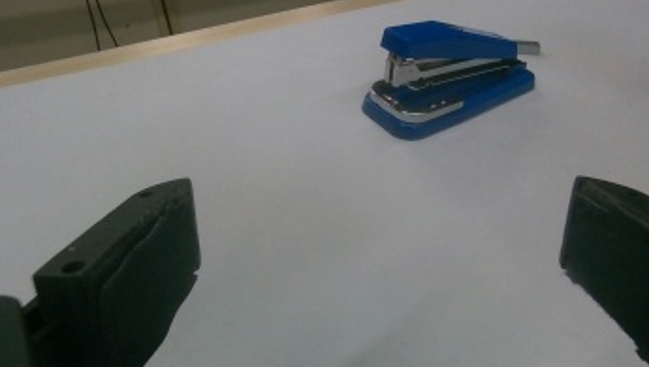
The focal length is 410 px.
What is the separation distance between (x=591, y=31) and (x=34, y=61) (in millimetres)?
1375

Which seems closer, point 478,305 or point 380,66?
point 478,305

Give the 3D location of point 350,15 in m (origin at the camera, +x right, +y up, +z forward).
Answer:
(0.028, 0.179, 0.430)

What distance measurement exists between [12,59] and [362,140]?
1309mm

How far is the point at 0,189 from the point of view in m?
0.23

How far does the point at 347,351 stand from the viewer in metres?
0.16

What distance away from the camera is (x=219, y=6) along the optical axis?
4.742 ft

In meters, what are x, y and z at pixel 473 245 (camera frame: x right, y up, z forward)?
(0.072, -0.030, 0.195)

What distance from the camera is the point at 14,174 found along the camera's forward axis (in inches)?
9.67

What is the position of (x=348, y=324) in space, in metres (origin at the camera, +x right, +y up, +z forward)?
(0.010, -0.057, 0.167)

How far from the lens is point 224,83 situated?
1.062 ft

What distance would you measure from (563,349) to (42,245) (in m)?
0.24

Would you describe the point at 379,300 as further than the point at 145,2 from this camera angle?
No

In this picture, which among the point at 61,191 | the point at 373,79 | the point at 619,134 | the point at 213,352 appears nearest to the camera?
the point at 213,352

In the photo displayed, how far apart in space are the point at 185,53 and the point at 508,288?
32.3 cm

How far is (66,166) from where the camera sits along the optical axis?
0.819 ft

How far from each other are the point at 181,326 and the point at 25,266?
8.7cm

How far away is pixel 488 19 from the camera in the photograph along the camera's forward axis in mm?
419

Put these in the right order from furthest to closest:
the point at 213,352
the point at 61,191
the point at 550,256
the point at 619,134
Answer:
the point at 619,134 → the point at 61,191 → the point at 550,256 → the point at 213,352

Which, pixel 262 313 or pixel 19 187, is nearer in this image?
pixel 262 313

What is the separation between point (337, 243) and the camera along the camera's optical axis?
0.20 metres

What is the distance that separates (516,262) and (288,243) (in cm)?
10.7

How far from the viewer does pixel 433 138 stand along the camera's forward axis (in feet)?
0.86
